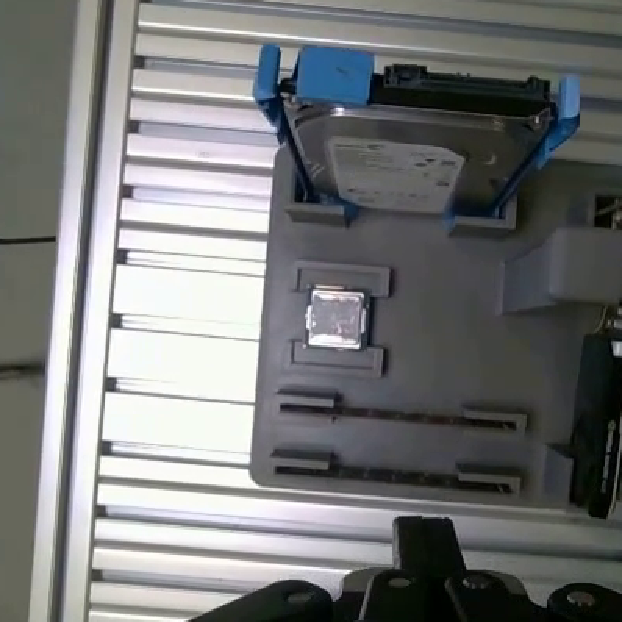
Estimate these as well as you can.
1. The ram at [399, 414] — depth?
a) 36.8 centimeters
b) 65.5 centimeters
a
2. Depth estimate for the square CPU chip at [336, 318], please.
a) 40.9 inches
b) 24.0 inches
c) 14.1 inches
c
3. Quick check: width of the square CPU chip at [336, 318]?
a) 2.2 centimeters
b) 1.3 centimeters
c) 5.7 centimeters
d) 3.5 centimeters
d
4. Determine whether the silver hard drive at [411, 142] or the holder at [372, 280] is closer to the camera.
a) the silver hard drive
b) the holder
a
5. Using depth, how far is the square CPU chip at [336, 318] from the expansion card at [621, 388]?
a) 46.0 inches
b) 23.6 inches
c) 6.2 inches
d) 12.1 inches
c
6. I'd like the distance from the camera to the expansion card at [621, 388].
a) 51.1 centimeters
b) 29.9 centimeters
b
